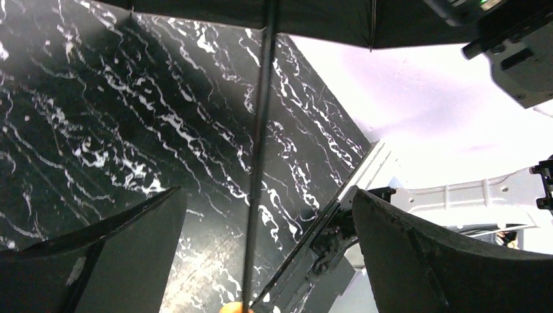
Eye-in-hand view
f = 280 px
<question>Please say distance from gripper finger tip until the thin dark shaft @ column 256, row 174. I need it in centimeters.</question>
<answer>about 38.2cm</answer>
